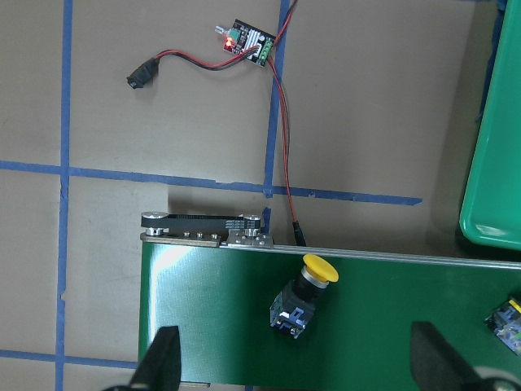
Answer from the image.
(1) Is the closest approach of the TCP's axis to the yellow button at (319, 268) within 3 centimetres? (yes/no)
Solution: no
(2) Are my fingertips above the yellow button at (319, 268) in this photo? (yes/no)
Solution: No.
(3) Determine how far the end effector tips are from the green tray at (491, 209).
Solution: 39.1 centimetres in a straight line.
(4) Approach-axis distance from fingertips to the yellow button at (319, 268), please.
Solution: Approximately 19.3 centimetres.
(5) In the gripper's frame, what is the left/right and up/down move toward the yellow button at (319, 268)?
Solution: Go 3.9 centimetres right and 3.2 centimetres down.
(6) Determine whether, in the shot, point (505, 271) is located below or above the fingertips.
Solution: In the shot, point (505, 271) is above the fingertips.
